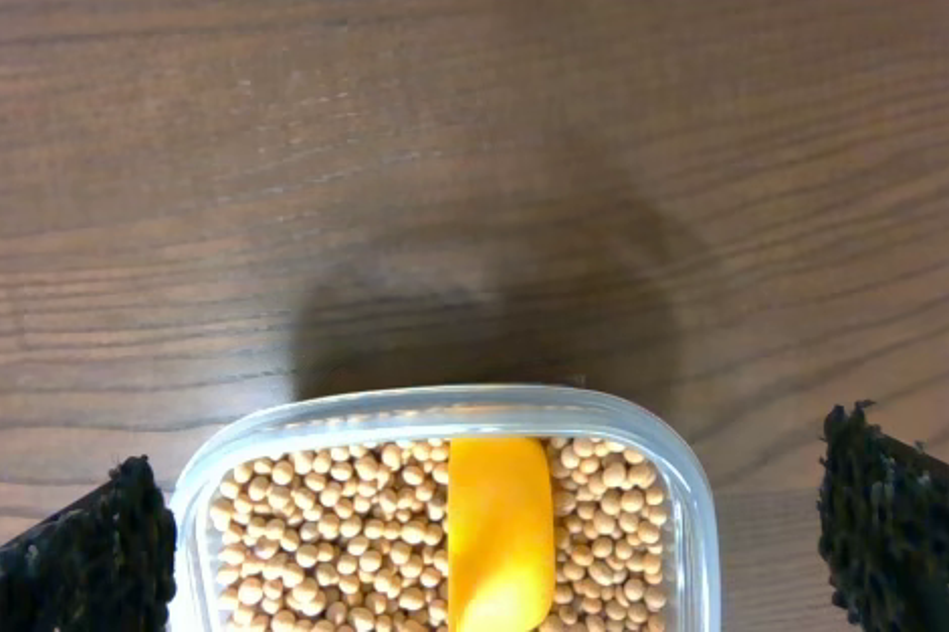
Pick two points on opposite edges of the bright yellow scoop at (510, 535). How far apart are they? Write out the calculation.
Real size: about 2.9 cm
Edge pixels: (449, 535), (552, 535)
Size in the image = 552 - 449 = 103 px
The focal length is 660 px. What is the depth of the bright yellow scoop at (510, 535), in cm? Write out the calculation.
Depth = focal length * real size / size in the image = 660 * 2.9 / 103 = 18.6 cm
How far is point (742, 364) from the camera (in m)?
0.25
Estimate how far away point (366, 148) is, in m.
0.24
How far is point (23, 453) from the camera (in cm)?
26.4
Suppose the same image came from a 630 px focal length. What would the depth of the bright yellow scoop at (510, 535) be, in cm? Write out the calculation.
Depth = focal length * real size / size in the image = 630 * 2.9 / 103 = 17.7 cm
